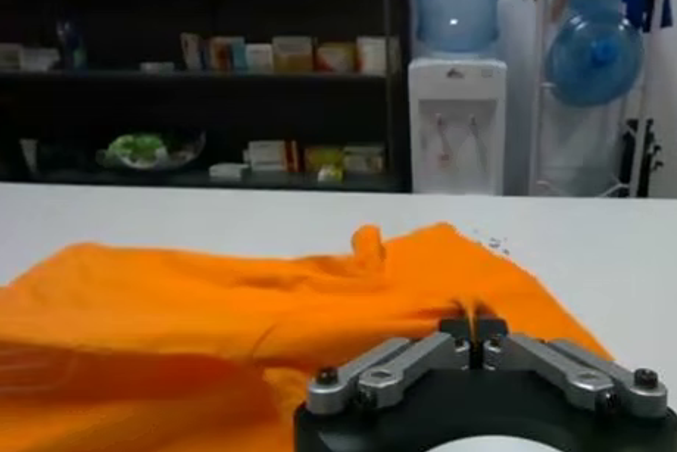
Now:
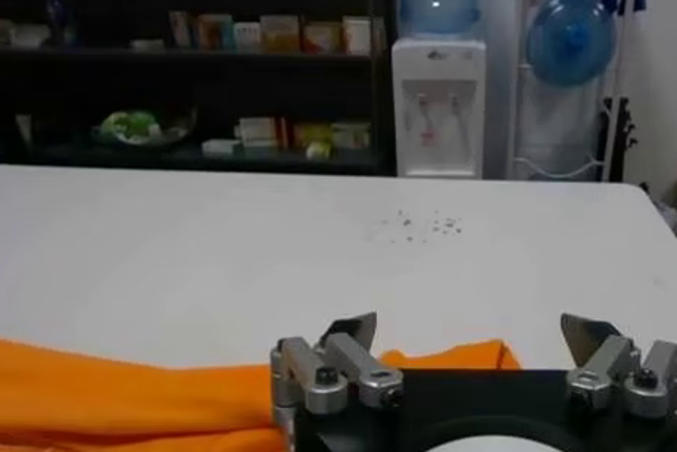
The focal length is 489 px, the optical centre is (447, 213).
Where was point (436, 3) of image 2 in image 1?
[454, 21]
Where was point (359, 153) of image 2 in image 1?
[373, 177]
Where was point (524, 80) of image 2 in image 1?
[545, 99]
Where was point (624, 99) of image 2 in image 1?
[650, 120]
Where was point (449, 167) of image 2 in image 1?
[468, 190]
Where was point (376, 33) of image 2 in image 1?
[391, 52]
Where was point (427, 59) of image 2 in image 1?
[445, 78]
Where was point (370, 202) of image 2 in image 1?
[396, 220]
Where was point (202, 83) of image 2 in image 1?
[211, 106]
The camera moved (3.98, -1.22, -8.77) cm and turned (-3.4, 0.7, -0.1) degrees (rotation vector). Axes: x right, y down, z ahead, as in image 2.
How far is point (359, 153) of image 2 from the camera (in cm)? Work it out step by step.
In image 1: (373, 177)
Lens distortion: small
Corrected for the turn = (373, 177) rotated by (3.4, -0.7, 0.1) degrees = (366, 147)
Disparity in x = 366 - 359 = 7 px, too small to triangulate
Depth: about 186.7 cm
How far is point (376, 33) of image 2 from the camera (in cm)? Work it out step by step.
In image 1: (391, 52)
Lens distortion: small
Corrected for the turn = (391, 52) rotated by (3.4, -0.7, 0.1) degrees = (384, 19)
Disparity in y = 19 - 33 = -14 px
Pixels from centre = 19 - 213 = -194 px
Depth = (focal length * move down - pixels from centre * move ahead) / disparity = (489 * (-1.22) - (-194) * (-8.77)) / (-14) = (-596.58 - 1701.38) / (-14) = -2297.96 / (-14) = 164.1 cm
